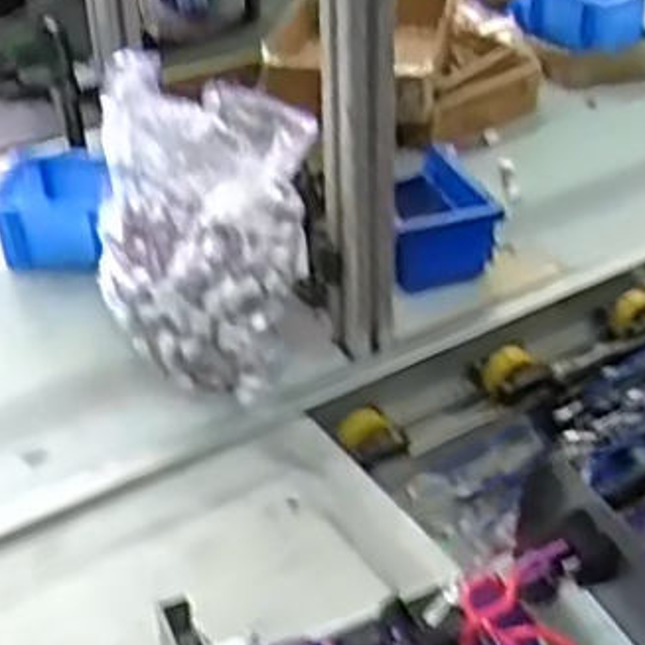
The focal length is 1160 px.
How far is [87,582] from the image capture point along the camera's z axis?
75.6 centimetres

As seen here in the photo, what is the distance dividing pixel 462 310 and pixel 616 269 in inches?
6.47

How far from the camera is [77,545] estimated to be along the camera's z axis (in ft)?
2.588

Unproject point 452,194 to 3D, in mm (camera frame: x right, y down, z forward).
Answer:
(120, -118, 1064)

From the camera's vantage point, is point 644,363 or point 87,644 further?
point 644,363

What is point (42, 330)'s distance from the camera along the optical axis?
0.965 m

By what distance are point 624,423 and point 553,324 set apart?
0.140 m

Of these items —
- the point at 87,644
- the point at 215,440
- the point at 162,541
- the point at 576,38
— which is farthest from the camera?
the point at 576,38

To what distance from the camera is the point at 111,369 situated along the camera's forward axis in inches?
36.43

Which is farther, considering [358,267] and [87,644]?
[358,267]

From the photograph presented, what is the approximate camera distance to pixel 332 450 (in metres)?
0.859

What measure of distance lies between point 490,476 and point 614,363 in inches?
8.30

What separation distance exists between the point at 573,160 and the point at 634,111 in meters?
0.094

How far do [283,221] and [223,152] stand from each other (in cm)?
7.1

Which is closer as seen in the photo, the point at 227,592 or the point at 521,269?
the point at 227,592

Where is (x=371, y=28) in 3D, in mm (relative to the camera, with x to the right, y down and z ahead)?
(33, -198, 781)

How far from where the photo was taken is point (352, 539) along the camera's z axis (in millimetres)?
786

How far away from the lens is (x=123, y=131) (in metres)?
0.899

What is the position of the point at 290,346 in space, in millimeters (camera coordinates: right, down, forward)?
(-25, 19, 924)

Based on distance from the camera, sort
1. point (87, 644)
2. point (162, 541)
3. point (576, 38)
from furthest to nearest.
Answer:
point (576, 38) > point (162, 541) > point (87, 644)

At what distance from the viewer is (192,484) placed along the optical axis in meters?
0.837

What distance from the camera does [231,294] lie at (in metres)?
0.849

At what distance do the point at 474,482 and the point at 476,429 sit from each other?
0.221ft
